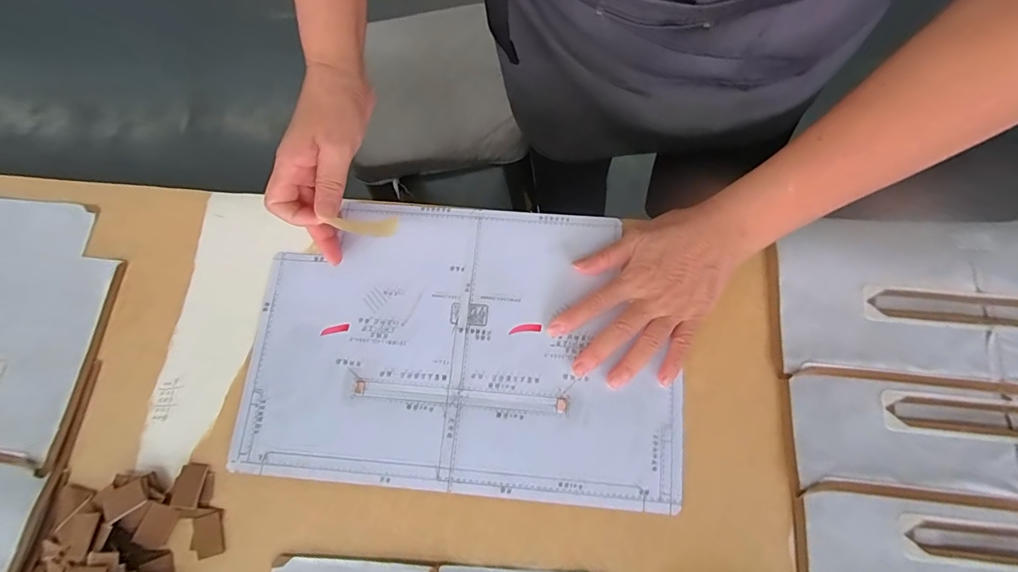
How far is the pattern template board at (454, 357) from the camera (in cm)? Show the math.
Edges: (253, 344), (683, 385)
True span: about 37.7 cm
Span in pixels = sqrt((683 - 253)^2 + (385 - 344)^2) = 432 px
Focal length: about 460 px
Distance = focal length * true span / span in pixels = 460 * 37.7 / 432 = 40.1 cm
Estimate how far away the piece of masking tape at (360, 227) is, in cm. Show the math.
Edges: (323, 222), (398, 221)
True span: about 6.2 cm
Span in pixels = sqrt((398 - 323)^2 + (222 - 221)^2) = 75 px
Distance = focal length * true span / span in pixels = 460 * 6.2 / 75 = 38.0 cm
